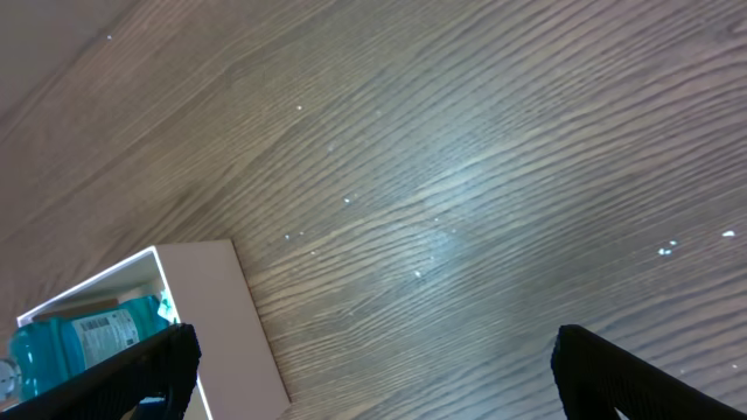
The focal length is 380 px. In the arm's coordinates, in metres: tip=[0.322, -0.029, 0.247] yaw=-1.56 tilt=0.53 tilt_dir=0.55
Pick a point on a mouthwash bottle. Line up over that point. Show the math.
Mouthwash bottle: at (58, 345)
Where the gripper would land: (452, 253)
Gap right in the image ~ -0.330 m
Gap up in the image ~ -0.084 m
Image right, in the arm's axes = (cos(yaw), sin(yaw)) = (cos(-1.56), sin(-1.56)) = (0.011, -1.000)
Image up, in the arm's axes = (-sin(yaw), cos(yaw)) = (1.000, 0.011)
Move = gap right * image right + gap up * image up = -0.330 * (0.011, -1.000) + (-0.084) * (1.000, 0.011) = (-0.088, 0.329) m
Goal = tip + move = (0.322, -0.029) + (-0.088, 0.329) = (0.234, 0.300) m
Length of the move = sqrt((-0.088)**2 + 0.329**2) = 0.341 m
Lined up already (within 0.02 m)? 0.341 >= 0.02, so no
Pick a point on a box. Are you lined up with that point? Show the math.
Box: at (193, 270)
Where the gripper would land: (452, 253)
Gap right in the image ~ -0.225 m
Gap up in the image ~ -0.018 m
Image right, in the arm's axes = (cos(yaw), sin(yaw)) = (cos(-1.56), sin(-1.56)) = (0.011, -1.000)
Image up, in the arm's axes = (-sin(yaw), cos(yaw)) = (1.000, 0.011)
Move = gap right * image right + gap up * image up = -0.225 * (0.011, -1.000) + (-0.018) * (1.000, 0.011) = (-0.020, 0.225) m
Goal = tip + move = (0.322, -0.029) + (-0.020, 0.225) = (0.302, 0.196) m
Length of the move = sqrt((-0.020)**2 + 0.225**2) = 0.226 m
Lined up (within 0.02 m)? 0.226 >= 0.02, so no
